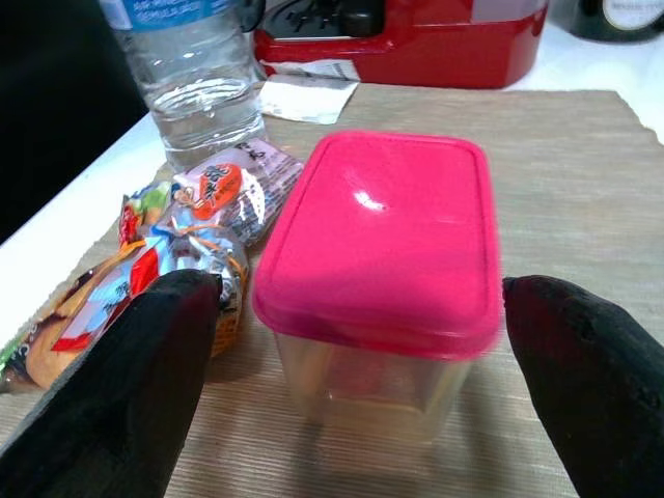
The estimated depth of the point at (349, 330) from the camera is 4.1 in.
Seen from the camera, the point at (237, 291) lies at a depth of 6.5 in.
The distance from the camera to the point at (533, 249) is 8.4 in.
